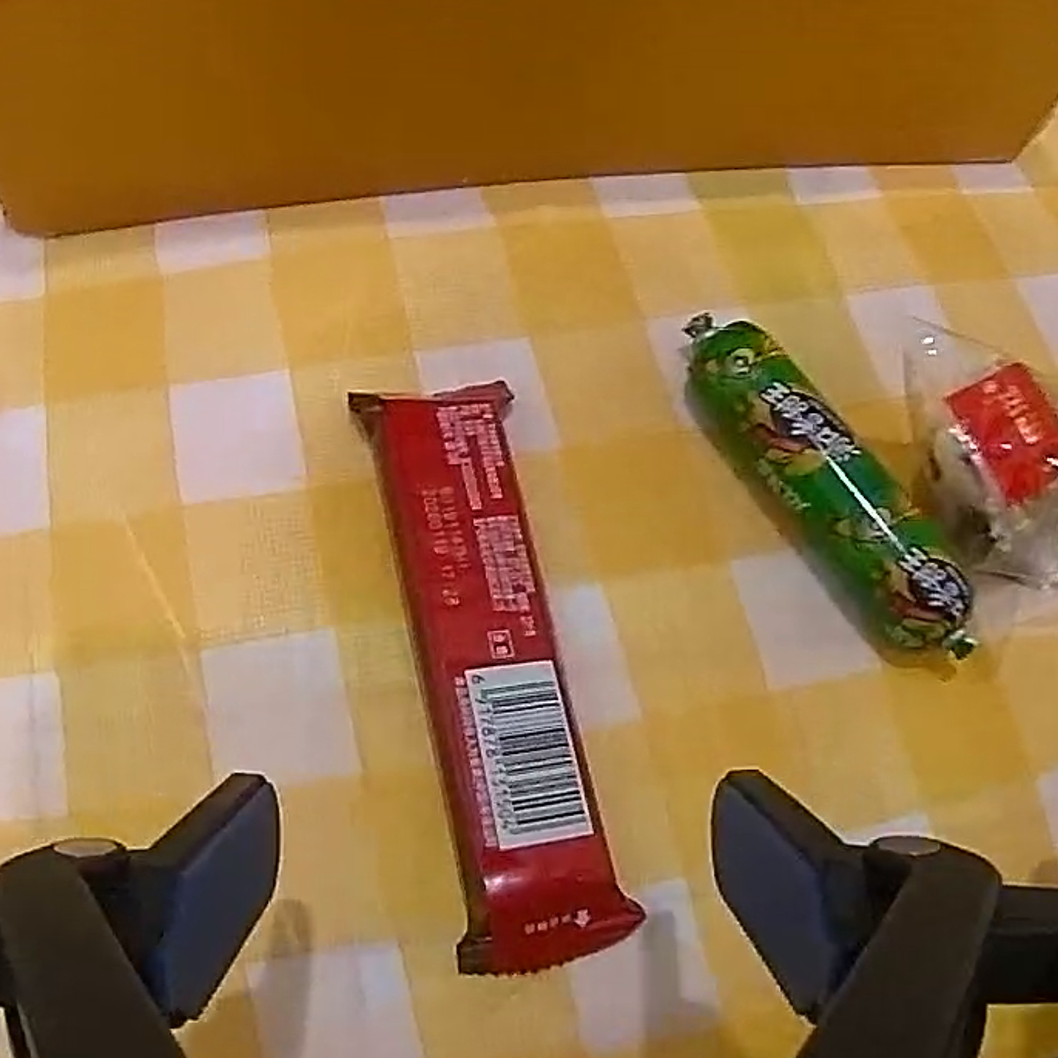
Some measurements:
Turning the photo upside down by spinning it 180 degrees, on which side would the green tube snack appear, right or left?
A: right
B: left
B

If a cloth were dragged sideways across the view toward the left, which would be the final one it met, the red bar or the green tube snack?
A: the red bar
B: the green tube snack
A

